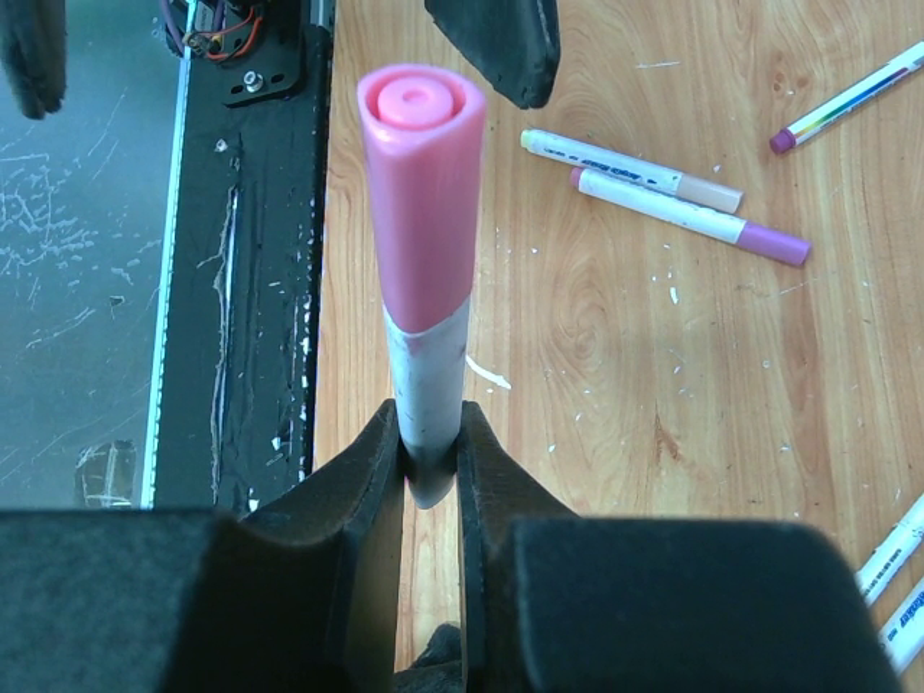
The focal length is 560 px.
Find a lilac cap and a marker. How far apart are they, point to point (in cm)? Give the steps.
Lilac cap: pixel (758, 238), depth ≈ 26.8 cm
Marker: pixel (816, 126), depth ≈ 26.8 cm
Gap in the image plane ≈ 6.2 cm
Depth gap = 26.8 - 26.8 = 0.0 cm
Straight-line distance = √(gap in the image plane² + depth gap²) = √(6.2² + 0.0²) = 6.2 cm
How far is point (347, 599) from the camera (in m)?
0.060
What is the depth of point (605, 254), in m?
0.302
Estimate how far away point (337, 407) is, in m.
0.342
